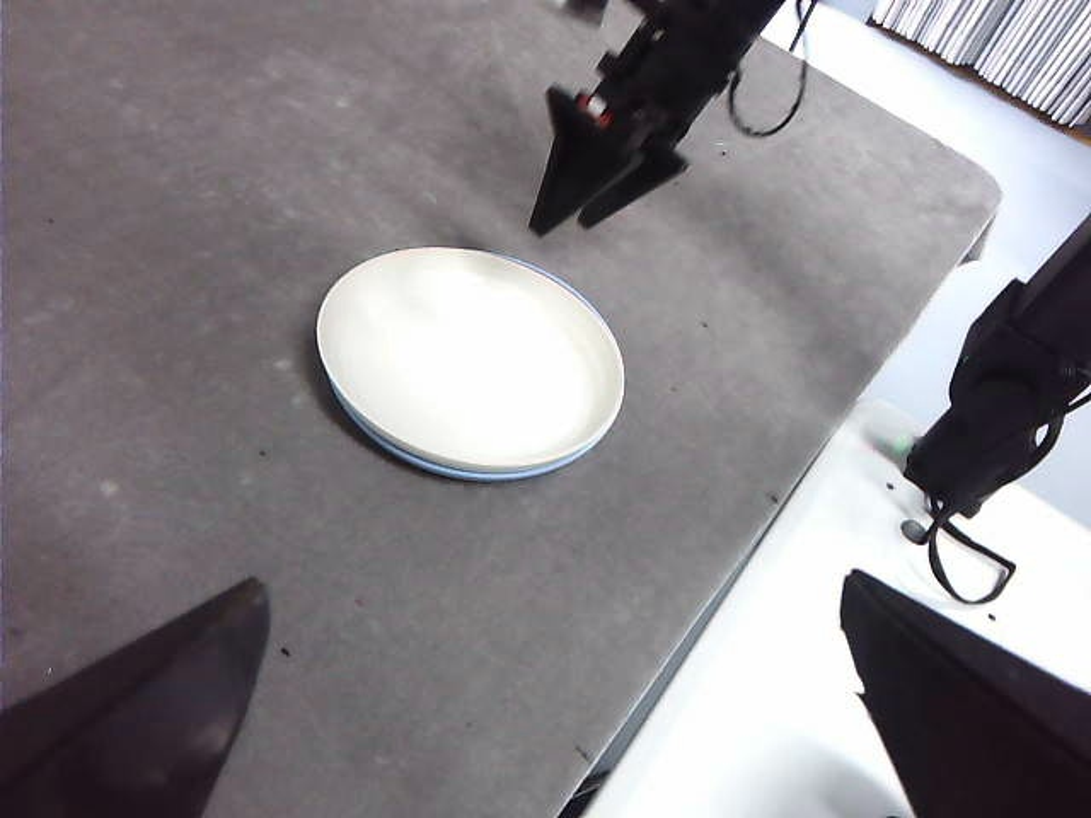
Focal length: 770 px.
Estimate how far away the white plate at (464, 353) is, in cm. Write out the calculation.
True size ~ 20.1 cm
Edges: (322, 356), (622, 363)
Apparent size = sqrt((622 - 322)**2 + (363 - 356)**2) = 300 px
Depth = focal length * true size / apparent size = 770 * 20.1 / 300 = 51.6 cm
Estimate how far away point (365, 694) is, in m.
0.390
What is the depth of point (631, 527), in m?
0.492
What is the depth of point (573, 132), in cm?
51.5
